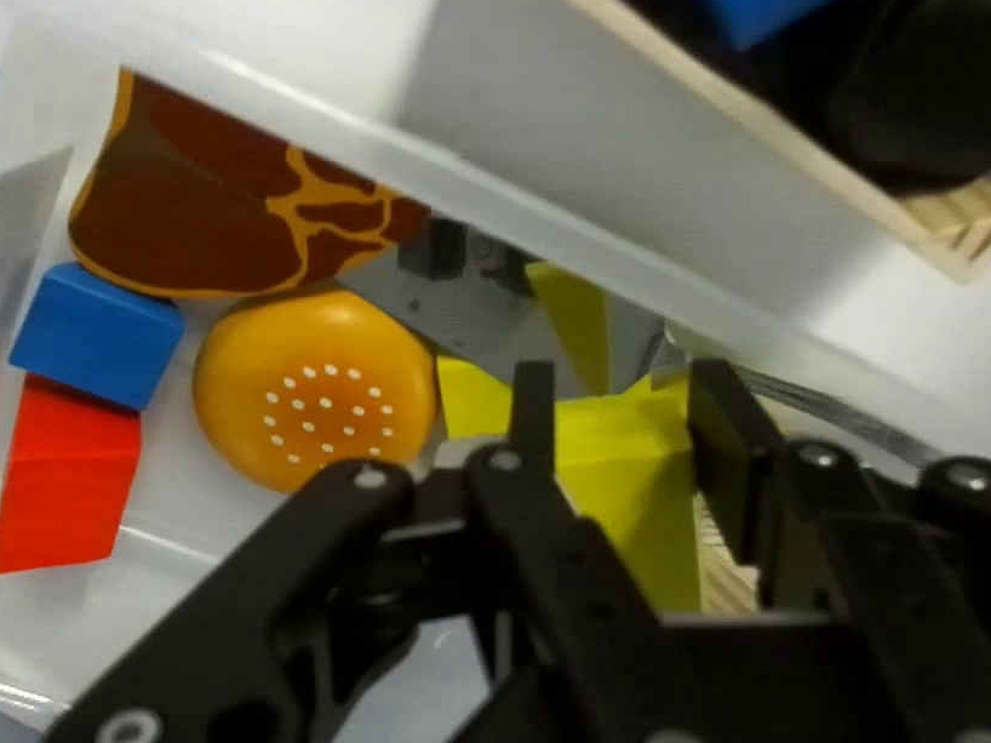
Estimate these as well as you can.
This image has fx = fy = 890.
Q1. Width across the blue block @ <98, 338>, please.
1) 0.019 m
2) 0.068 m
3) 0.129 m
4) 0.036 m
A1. 4

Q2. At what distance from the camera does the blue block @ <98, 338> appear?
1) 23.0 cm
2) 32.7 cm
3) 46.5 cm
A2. 1

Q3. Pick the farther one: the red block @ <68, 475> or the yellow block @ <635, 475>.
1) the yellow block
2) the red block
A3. 2

